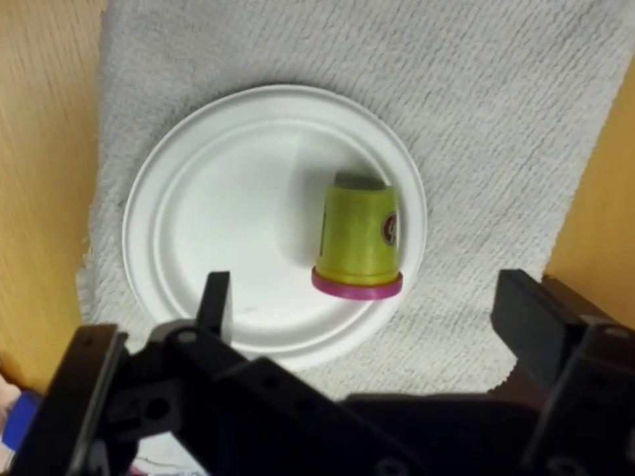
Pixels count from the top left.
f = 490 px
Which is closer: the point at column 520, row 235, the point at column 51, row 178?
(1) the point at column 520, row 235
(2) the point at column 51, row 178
(1)
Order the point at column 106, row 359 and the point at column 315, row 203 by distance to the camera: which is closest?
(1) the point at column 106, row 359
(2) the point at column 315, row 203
(1)
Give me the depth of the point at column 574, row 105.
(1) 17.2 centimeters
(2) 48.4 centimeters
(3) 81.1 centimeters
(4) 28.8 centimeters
(4)
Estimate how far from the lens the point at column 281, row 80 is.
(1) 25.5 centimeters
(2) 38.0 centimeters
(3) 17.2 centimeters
(1)
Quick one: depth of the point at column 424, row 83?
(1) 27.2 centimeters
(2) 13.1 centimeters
(1)
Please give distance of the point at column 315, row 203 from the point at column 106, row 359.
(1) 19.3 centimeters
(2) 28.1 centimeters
(1)
